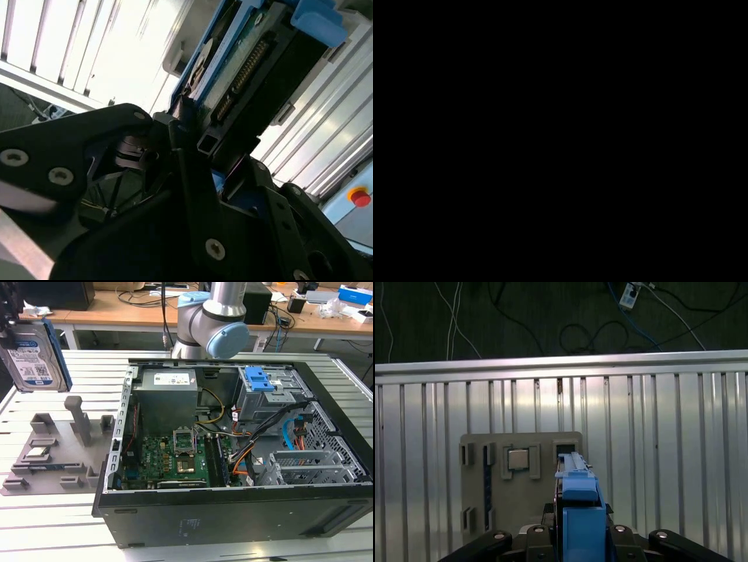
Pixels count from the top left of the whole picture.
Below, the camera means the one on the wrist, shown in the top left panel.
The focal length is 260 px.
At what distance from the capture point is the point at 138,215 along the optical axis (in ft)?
0.23

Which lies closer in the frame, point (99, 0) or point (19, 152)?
point (19, 152)

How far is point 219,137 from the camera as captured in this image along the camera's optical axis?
0.12m

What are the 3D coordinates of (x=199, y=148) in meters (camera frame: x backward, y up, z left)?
(-0.116, -0.004, -0.006)

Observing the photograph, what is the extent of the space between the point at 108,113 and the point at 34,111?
1444 millimetres

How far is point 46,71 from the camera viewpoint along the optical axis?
380 millimetres

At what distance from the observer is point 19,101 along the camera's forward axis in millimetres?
1308

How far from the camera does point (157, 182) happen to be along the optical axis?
10.1cm

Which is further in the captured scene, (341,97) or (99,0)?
(341,97)

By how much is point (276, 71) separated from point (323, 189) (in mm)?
494

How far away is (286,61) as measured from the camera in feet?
0.32

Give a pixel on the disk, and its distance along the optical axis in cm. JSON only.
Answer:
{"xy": [243, 56], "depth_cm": 10.7}

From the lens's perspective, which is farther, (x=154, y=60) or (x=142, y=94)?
(x=142, y=94)

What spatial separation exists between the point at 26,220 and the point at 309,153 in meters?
0.48

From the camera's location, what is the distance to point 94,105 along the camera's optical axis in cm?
40.9

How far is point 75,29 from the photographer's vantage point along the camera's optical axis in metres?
0.35

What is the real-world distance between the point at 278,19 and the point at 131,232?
0.09 meters

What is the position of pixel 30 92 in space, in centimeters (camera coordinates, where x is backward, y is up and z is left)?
(-39.5, 7.2, 23.9)
